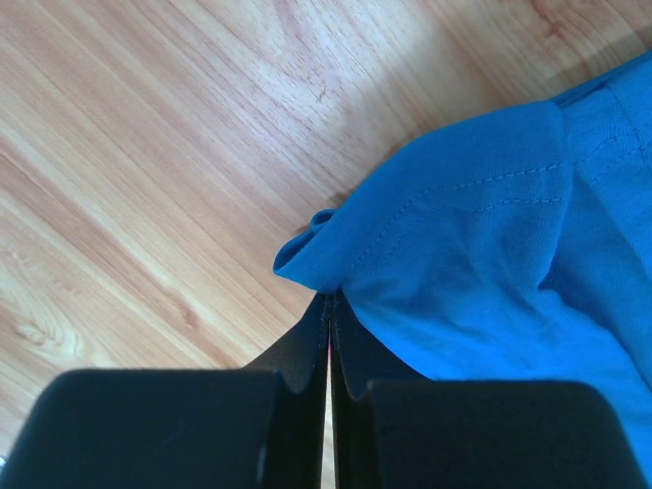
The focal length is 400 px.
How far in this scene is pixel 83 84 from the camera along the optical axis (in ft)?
0.42

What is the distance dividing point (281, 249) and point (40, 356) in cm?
16.9

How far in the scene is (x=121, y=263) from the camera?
16.6cm

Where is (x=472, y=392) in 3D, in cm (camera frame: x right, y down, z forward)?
(1.1, 1.2, 3.3)

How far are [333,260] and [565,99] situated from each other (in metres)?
0.08

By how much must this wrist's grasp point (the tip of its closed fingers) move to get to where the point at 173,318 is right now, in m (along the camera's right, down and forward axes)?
(-0.070, 0.011, 0.029)

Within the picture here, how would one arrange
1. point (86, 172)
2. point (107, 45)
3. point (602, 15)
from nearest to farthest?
1. point (602, 15)
2. point (107, 45)
3. point (86, 172)

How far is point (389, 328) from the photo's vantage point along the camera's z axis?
0.15 metres

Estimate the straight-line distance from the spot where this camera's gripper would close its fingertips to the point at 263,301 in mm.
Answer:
30

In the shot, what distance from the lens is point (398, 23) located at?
102mm

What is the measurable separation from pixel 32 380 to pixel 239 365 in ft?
0.47

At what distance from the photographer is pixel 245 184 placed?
0.14m

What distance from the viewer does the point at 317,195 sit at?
13.2 centimetres

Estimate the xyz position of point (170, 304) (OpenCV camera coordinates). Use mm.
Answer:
(-71, 25, 173)

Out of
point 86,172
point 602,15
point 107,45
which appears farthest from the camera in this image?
point 86,172

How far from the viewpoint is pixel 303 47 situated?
109 millimetres

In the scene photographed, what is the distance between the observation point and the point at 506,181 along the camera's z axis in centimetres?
11.1

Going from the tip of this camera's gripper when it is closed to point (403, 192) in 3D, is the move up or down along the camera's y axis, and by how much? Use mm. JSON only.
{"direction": "up", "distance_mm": 37}

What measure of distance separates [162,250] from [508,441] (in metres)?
0.15

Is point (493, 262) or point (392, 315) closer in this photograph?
point (493, 262)

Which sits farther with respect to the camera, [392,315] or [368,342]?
[392,315]

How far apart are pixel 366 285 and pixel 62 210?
0.12 metres

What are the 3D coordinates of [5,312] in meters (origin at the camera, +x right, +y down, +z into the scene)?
(-0.168, 0.033, 0.201)

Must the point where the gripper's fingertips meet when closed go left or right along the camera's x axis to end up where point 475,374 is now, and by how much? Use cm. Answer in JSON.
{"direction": "right", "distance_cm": 5.9}

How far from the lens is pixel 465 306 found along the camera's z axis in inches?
5.52

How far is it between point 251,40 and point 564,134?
3.48 inches

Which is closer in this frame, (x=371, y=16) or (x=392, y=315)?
(x=371, y=16)
